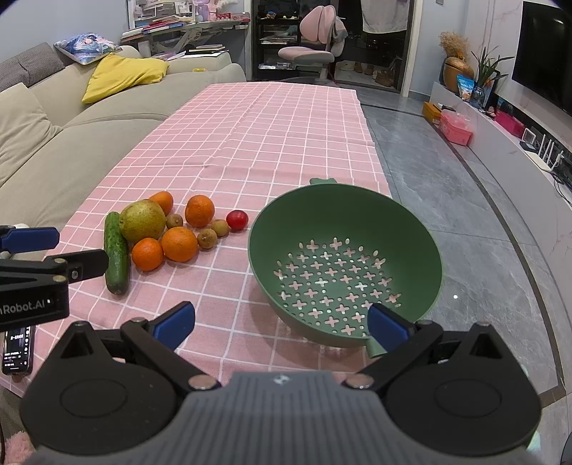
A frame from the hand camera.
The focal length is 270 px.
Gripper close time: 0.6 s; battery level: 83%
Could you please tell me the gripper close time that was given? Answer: 0.6 s
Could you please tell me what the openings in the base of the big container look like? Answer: They are small, plus-shaped cutouts repeated across the base.
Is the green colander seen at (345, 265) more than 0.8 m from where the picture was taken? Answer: no
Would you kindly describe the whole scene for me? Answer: A table with a checked covering holds a green colander lying on its side, next to a group of fruits and vegetables. A light sofa with a yellow cushion is on the left, and a desk and a pink chair are in the background. Black and blue gripper parts are visible at the edges of the view.
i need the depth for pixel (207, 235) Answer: 0.33 m
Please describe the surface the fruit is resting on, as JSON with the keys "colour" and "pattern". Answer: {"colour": "pink", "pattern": "grid of white lines"}
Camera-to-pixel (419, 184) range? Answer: 1.20 m
